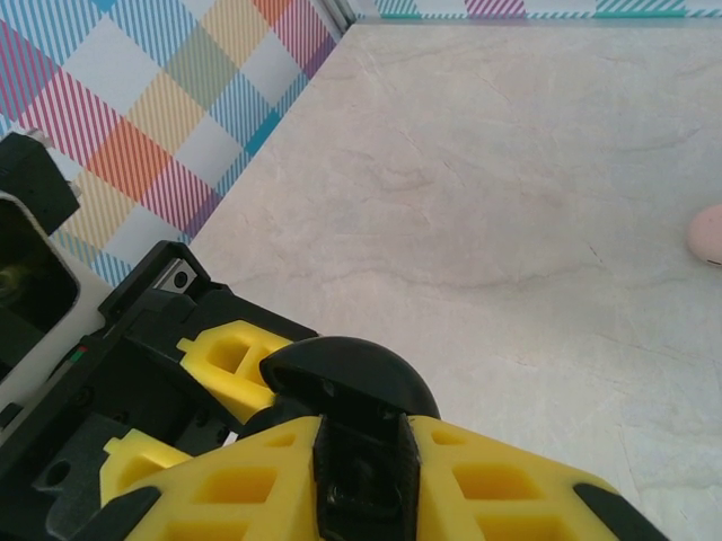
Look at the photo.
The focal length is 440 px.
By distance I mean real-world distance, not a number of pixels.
Input: What's the as-the-crow-flies distance from the spot at (177, 89) to the spot at (298, 401)?
Output: Straight line: 65.7 cm.
Input: The spot at (656, 170) or the spot at (298, 401), farther from camera?
Output: The spot at (656, 170) is deeper.
Input: How far from the camera would you say the spot at (332, 460) is?
Output: 10.1 cm from the camera.
